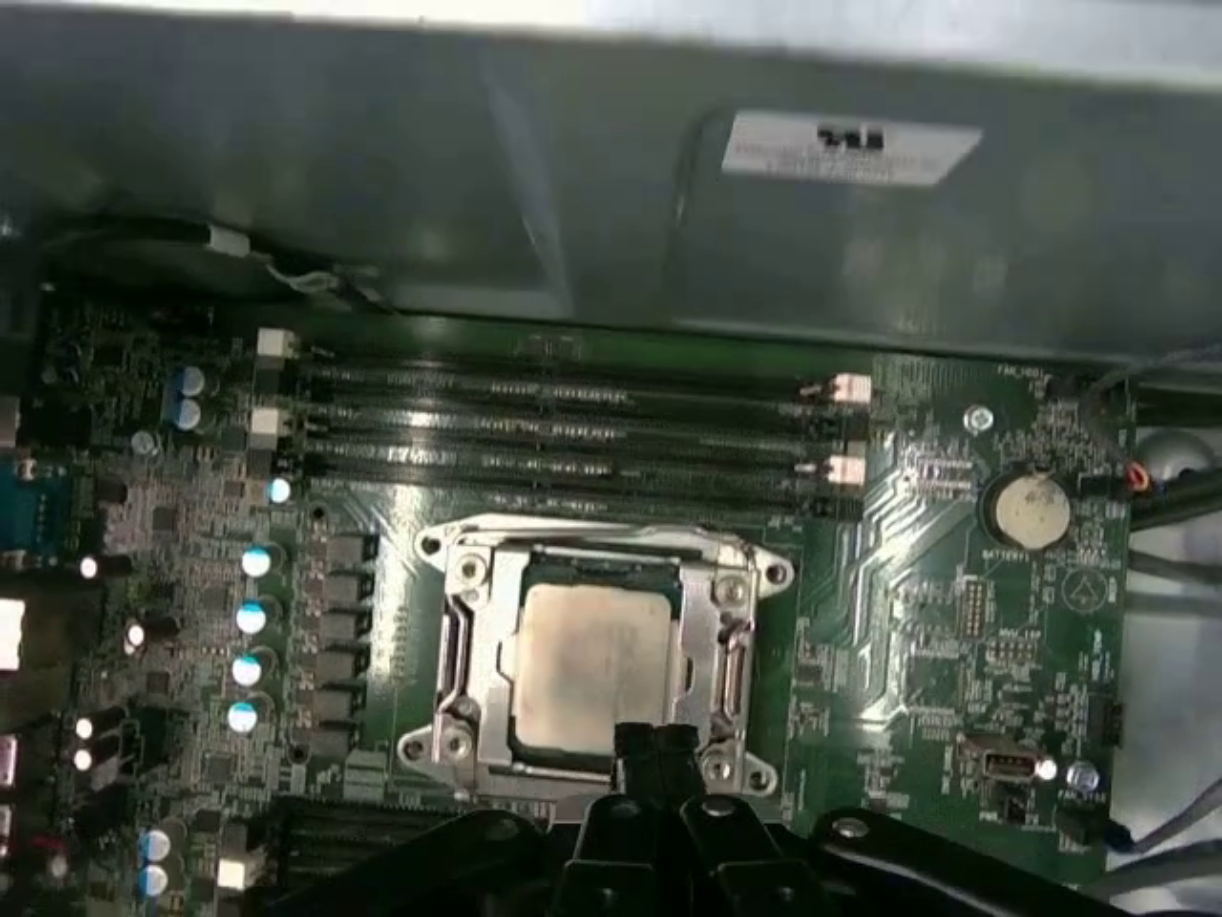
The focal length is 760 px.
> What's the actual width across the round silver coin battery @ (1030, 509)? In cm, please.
2.1
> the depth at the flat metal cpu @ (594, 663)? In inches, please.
7.8
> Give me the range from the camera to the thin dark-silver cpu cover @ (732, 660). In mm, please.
199
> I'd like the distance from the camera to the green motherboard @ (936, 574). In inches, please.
8.1
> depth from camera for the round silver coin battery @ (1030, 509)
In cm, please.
19.9
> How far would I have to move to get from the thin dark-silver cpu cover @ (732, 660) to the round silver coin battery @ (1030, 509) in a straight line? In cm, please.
8.8
